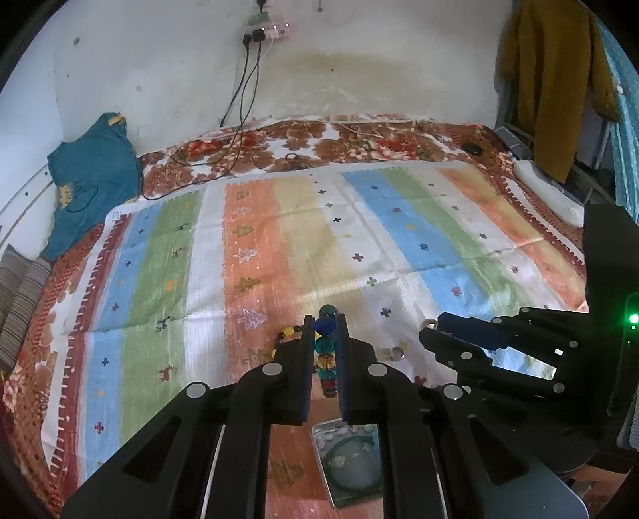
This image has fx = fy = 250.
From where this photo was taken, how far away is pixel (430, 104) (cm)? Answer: It's 86.0cm away.
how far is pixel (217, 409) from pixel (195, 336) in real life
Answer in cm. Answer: The distance is about 29.3cm.
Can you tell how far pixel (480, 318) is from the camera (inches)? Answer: 13.3in or so.
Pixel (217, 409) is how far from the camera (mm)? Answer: Pixel (217, 409) sits about 62mm away.
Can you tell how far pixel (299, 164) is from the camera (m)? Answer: Approximately 0.692m.
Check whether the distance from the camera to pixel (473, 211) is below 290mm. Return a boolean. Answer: false
